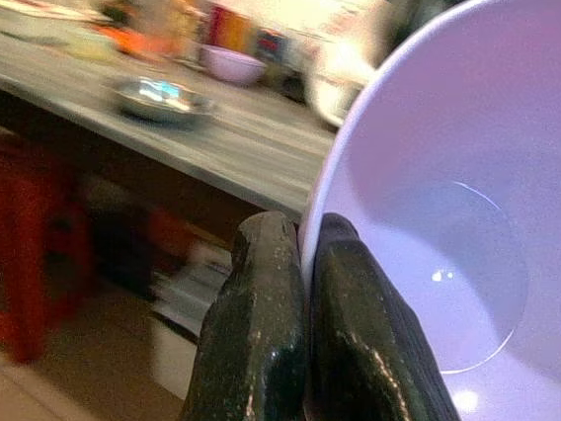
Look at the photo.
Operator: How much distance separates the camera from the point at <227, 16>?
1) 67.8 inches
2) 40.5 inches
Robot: 2
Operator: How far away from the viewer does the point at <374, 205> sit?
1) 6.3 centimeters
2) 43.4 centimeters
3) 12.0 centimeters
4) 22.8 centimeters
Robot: 3
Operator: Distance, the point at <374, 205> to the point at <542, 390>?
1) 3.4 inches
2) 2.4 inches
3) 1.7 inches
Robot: 1
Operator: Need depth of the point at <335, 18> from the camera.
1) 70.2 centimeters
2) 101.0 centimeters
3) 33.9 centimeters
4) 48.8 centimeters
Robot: 2
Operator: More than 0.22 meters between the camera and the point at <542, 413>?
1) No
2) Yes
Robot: 1
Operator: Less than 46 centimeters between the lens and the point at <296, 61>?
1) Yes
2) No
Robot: 2
